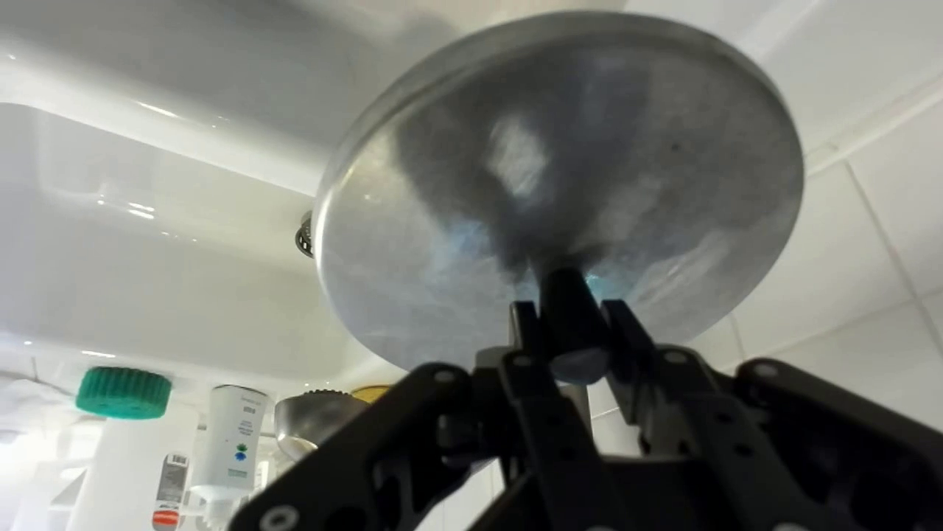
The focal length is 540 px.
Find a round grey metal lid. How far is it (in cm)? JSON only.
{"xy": [700, 184], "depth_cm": 15.4}
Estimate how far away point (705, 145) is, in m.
0.145
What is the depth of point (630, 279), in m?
0.181
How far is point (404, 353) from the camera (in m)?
0.205
